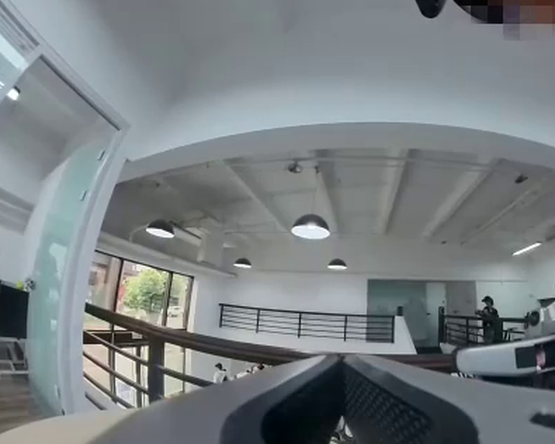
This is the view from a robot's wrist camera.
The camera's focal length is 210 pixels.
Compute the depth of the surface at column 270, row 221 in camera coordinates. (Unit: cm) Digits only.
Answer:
575.4
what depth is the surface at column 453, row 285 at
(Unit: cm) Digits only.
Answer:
477.6
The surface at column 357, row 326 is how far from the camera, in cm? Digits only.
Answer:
546.4
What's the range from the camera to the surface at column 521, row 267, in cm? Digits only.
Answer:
377.0
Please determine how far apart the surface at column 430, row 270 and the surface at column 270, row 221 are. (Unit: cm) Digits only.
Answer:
496.7
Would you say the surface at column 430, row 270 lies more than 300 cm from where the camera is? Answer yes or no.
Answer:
yes
